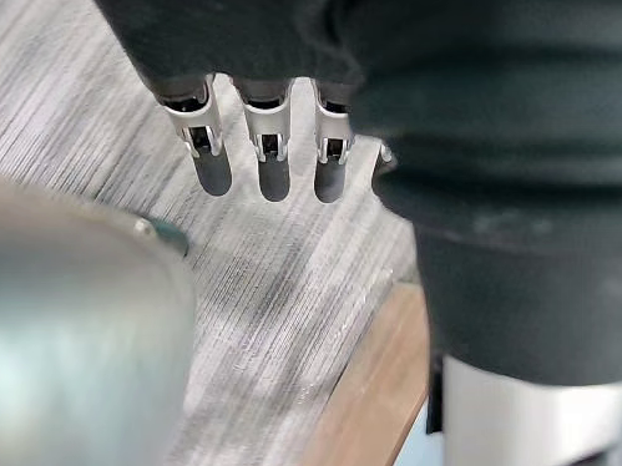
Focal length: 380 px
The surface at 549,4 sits 0.049 meters from the camera.
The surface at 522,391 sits 0.064 meters from the camera.
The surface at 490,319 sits 0.063 meters from the camera.
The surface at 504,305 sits 0.059 meters from the camera.
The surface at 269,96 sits 0.139 meters from the camera.
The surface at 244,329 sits 0.571 meters from the camera.
